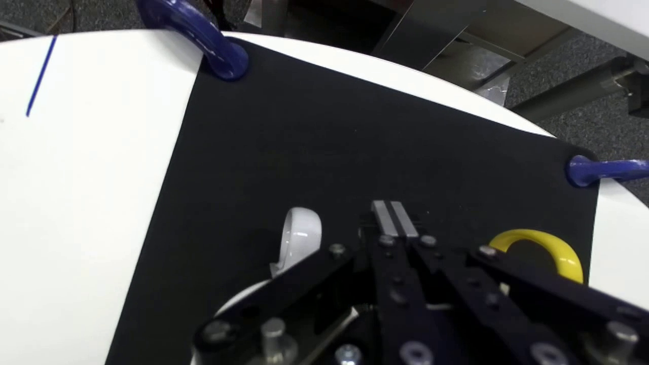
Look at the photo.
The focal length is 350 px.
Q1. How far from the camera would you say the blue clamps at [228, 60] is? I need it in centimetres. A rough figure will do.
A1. I'd estimate 27 cm.

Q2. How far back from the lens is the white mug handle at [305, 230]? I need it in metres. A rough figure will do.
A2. 0.19 m or so.

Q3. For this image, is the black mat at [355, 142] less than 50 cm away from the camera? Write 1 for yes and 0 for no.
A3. 1

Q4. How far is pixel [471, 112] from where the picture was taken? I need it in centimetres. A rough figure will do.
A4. Around 31 cm.

